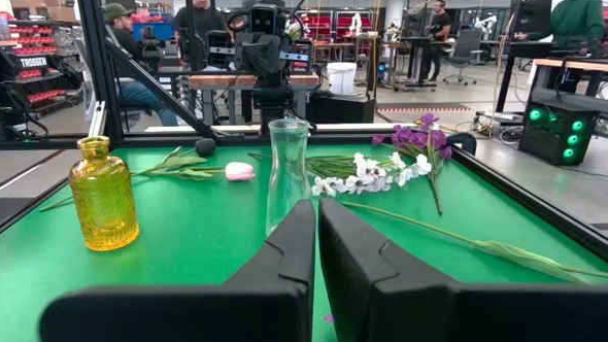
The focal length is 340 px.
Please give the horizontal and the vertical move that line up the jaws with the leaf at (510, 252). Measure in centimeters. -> 25.0 centimetres to the right and 17.1 centimetres down in the gripper's frame.
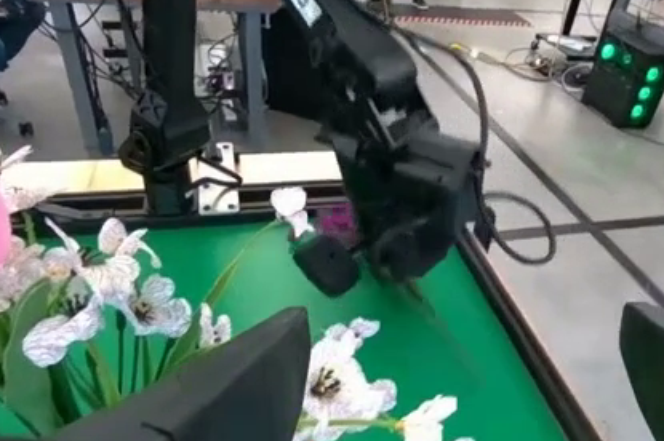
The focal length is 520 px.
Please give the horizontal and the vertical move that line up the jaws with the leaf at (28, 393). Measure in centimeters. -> 17.9 centimetres to the left and 8.7 centimetres down in the gripper's frame.
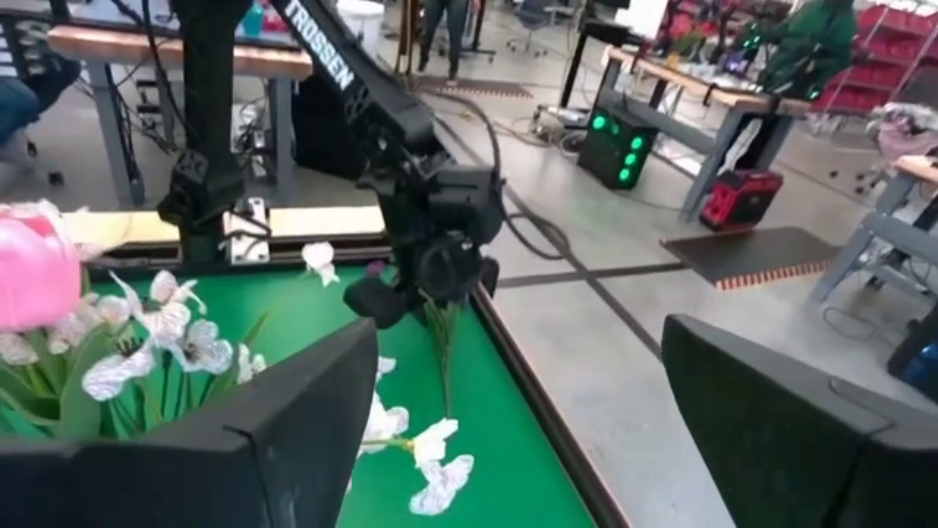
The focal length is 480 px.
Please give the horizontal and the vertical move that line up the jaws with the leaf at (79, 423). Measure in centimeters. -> 20.1 centimetres to the left and 10.0 centimetres down in the gripper's frame.
